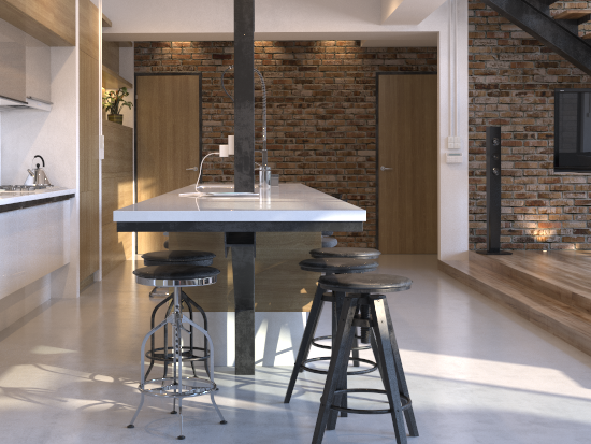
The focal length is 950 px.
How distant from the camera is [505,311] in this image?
6.97 m

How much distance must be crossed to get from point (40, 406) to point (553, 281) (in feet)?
13.8

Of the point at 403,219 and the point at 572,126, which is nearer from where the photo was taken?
the point at 572,126

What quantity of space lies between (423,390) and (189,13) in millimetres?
5771

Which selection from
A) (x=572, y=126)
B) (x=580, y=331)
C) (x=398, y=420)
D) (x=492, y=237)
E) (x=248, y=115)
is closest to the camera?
(x=398, y=420)

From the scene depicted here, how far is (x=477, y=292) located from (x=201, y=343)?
353 cm

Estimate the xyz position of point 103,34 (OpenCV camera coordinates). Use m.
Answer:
(-1.93, -1.88, 9.38)

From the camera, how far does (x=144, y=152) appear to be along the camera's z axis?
11.1 meters

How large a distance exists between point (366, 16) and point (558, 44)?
71.7 inches

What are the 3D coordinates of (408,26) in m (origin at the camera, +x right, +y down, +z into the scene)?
(1.12, -1.93, 9.39)

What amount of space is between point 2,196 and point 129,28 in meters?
4.02

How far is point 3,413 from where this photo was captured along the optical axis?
4.04 m

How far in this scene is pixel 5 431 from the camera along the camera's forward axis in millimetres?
3769

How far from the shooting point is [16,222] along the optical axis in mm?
5756

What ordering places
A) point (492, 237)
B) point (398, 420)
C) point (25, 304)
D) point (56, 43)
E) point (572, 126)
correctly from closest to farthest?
1. point (398, 420)
2. point (25, 304)
3. point (56, 43)
4. point (572, 126)
5. point (492, 237)

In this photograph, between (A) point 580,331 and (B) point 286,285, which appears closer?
(B) point 286,285

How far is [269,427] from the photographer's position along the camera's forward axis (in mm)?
3890

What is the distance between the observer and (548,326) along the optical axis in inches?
241

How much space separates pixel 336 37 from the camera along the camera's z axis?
975cm

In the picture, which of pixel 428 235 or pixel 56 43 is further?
pixel 428 235

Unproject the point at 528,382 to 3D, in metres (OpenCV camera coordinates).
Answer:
(1.12, 0.77, 4.74)

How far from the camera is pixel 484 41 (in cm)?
943

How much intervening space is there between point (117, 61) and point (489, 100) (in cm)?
420
